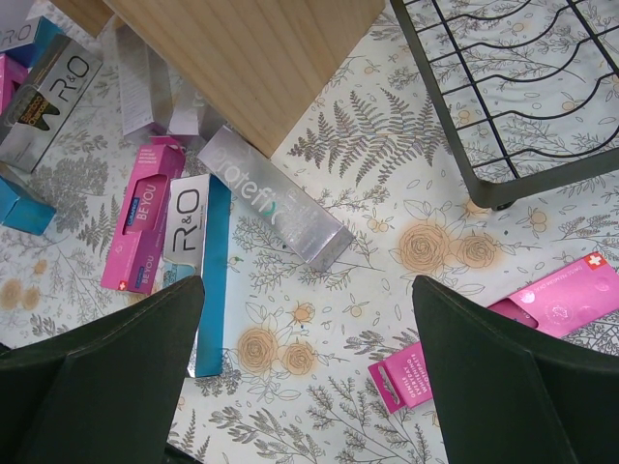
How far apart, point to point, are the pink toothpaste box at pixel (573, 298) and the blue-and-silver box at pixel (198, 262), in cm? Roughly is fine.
29 cm.
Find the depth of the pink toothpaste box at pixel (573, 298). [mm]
240 mm.
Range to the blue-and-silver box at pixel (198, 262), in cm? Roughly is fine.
34 cm.
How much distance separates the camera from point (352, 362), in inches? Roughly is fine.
12 in.
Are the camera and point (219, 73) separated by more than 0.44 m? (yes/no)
No.
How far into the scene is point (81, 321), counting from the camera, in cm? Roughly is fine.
42 cm.
